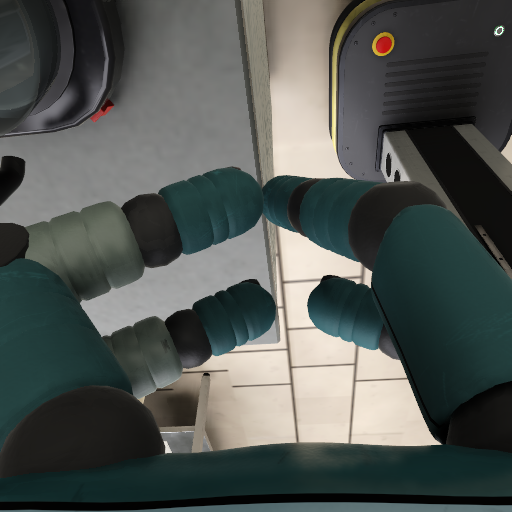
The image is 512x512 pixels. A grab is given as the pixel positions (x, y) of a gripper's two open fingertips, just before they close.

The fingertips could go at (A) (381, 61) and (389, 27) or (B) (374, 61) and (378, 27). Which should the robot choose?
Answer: A

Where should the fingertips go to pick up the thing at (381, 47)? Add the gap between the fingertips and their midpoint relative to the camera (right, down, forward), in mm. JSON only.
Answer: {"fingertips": [[379, 58], [387, 30]], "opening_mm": 55, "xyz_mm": [280, -463, 883]}

